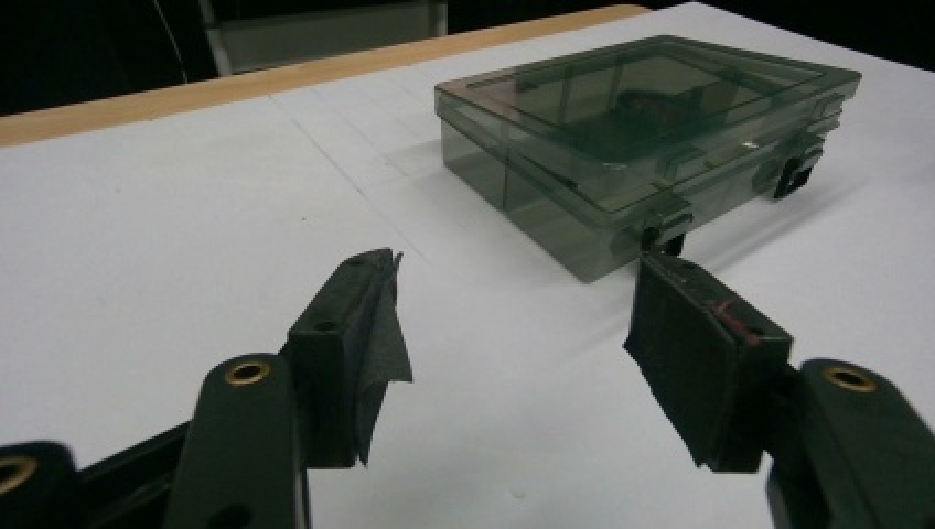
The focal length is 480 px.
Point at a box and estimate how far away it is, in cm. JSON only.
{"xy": [556, 153], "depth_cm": 20.0}
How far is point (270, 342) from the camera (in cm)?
18.6
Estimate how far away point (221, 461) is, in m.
0.056
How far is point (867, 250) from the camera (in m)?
0.244
